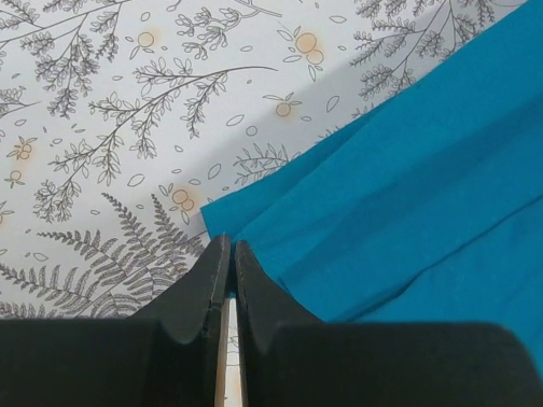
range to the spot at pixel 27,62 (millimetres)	229
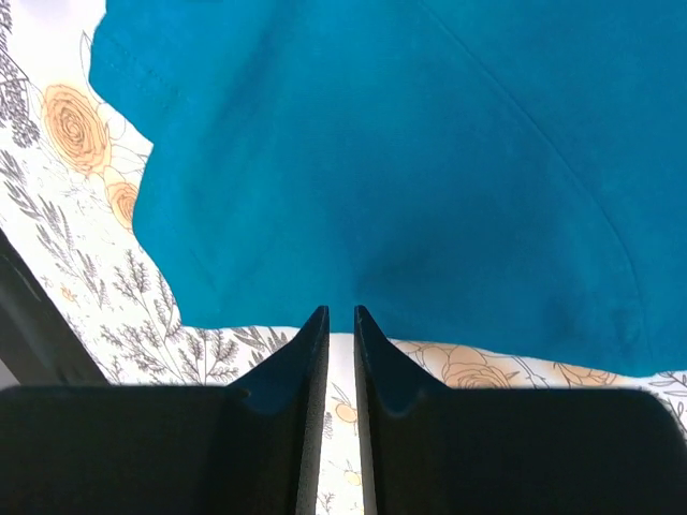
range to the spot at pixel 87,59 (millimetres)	167
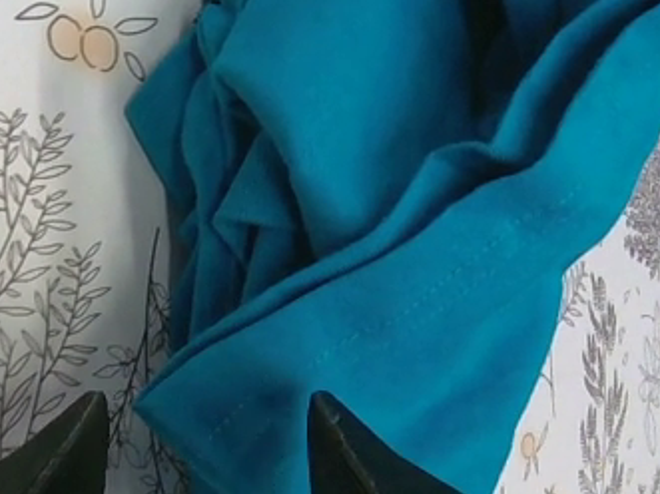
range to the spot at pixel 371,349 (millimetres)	146
